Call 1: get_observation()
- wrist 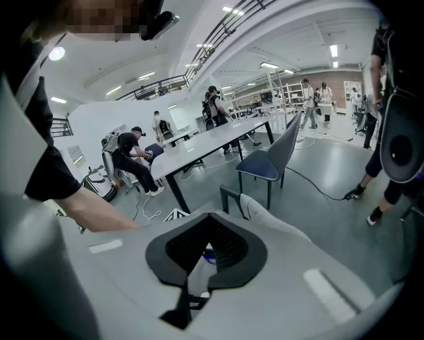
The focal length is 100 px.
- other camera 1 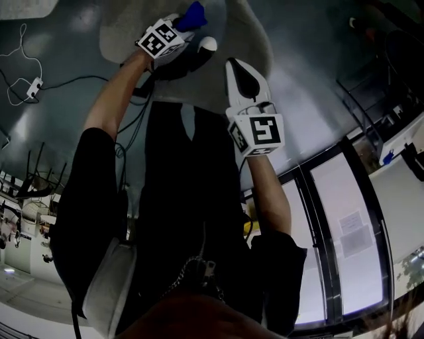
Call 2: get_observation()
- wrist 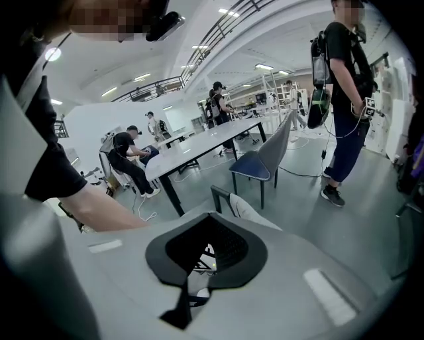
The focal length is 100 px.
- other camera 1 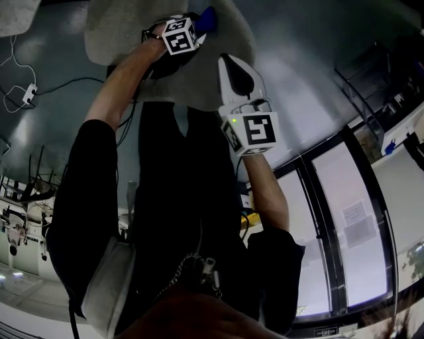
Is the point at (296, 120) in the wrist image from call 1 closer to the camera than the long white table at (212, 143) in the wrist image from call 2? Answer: Yes.
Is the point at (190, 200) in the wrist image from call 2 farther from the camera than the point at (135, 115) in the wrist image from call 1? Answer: No.
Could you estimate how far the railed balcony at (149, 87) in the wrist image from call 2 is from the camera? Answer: 3.55 m.
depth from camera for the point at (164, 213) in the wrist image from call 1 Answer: 1.20 m.
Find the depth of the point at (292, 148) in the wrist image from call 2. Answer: 1.47 m.
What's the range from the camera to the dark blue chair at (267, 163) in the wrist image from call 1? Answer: 0.75 m.
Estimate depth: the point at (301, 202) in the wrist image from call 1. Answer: 0.72 m.
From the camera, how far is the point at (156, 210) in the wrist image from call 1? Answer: 1.31 m.
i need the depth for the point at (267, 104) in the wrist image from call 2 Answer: 2.06 m.
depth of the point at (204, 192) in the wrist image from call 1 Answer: 1.32 m.
